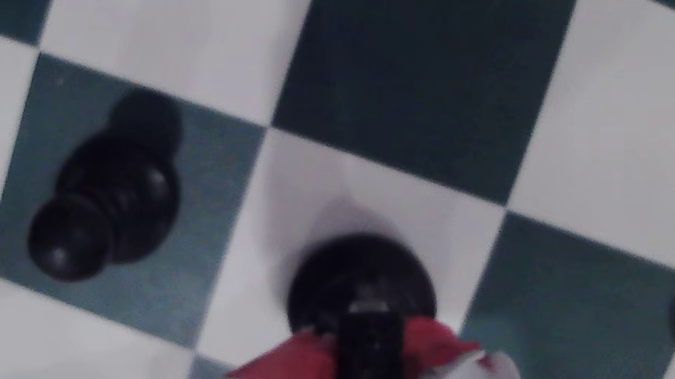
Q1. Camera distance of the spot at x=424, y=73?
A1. 12.7 centimetres

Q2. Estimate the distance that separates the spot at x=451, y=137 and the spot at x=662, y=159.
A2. 3.3 centimetres

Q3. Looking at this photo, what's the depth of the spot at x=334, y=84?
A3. 12.8 centimetres

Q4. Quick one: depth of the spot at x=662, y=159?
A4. 12.9 centimetres

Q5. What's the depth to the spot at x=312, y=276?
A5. 13.0 centimetres

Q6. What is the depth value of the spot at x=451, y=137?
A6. 12.9 centimetres

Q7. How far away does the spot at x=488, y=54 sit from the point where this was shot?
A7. 12.7 centimetres

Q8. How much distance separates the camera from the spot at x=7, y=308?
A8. 13.5 centimetres

